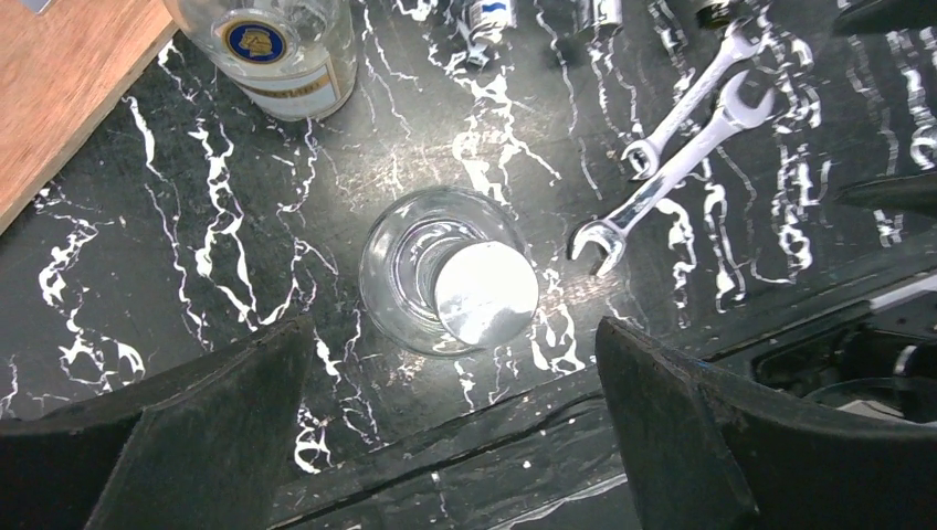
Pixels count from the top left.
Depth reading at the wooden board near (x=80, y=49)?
From where the picture was taken, the wooden board near (x=80, y=49) is about 0.327 m away.
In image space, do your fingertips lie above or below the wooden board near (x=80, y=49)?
In the image, the fingertips are below the wooden board near (x=80, y=49).
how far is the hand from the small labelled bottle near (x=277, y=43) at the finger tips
The gap from the gripper tips to the small labelled bottle near (x=277, y=43) is around 0.171 m.
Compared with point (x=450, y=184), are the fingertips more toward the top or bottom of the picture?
The fingertips are closer to the bottom edge than point (x=450, y=184).
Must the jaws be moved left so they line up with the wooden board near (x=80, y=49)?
Yes.
